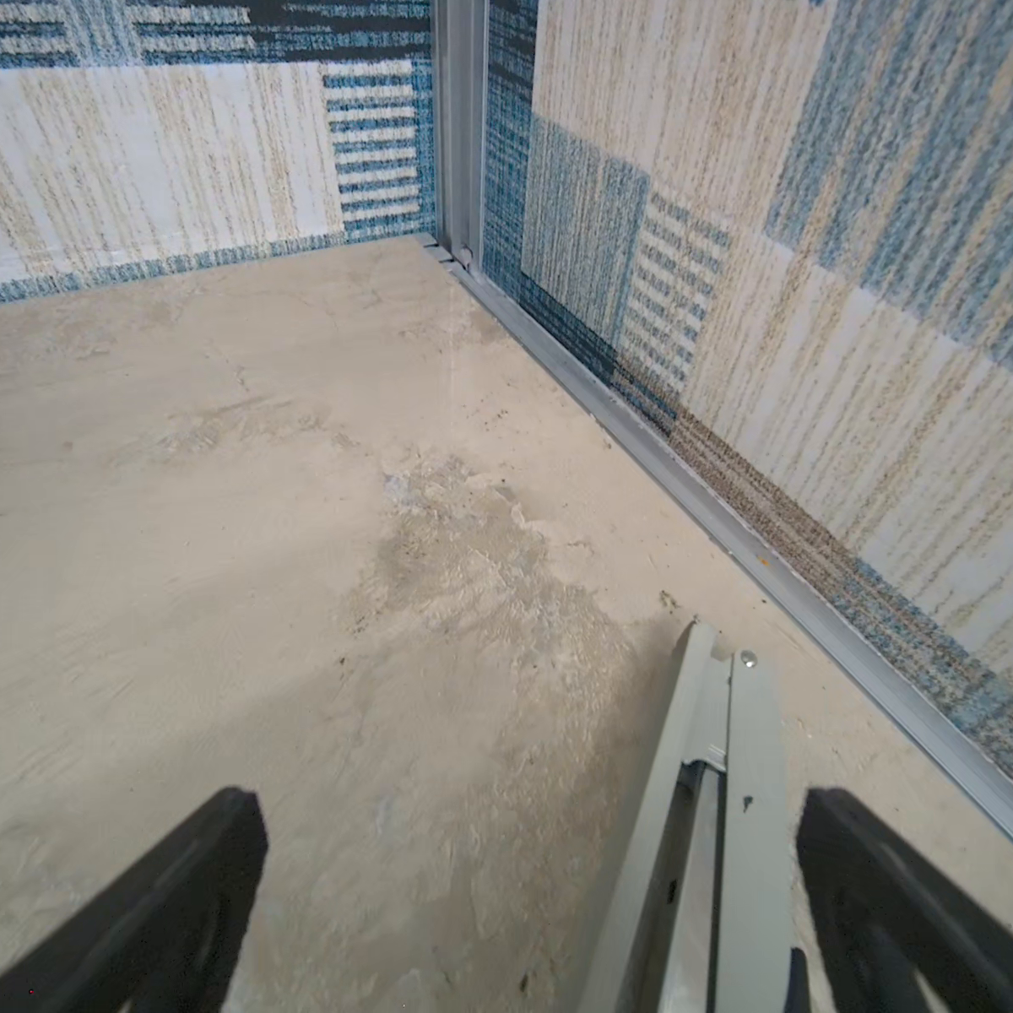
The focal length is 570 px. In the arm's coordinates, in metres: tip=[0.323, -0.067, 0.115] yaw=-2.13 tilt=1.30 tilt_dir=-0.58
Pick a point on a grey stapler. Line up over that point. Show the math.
Grey stapler: pixel (718, 790)
Going straight down, the gripper lands at: (513, 973)
Offset right in the picture ≈ 0.065 m
Offset up in the picture ≈ 0.043 m
Picture right, in the arm's axes = (cos(yaw), sin(yaw)) = (cos(-2.13), sin(-2.13)) = (-0.531, -0.848)
Picture up, in the arm's axes = (-sin(yaw), cos(yaw)) = (0.848, -0.531)
Move = offset right · picture right + offset up · picture up = 0.065 · (-0.531, -0.848) + 0.043 · (0.848, -0.531) = (0.002, -0.078) m
Goal = tip + move = (0.323, -0.067) + (0.002, -0.078) = (0.325, -0.145) m
Length of the move = √(0.002² + (-0.078)²) = 0.078 m
Lined up to begin with (within 0.02 m)? 0.078 ≥ 0.02, so no
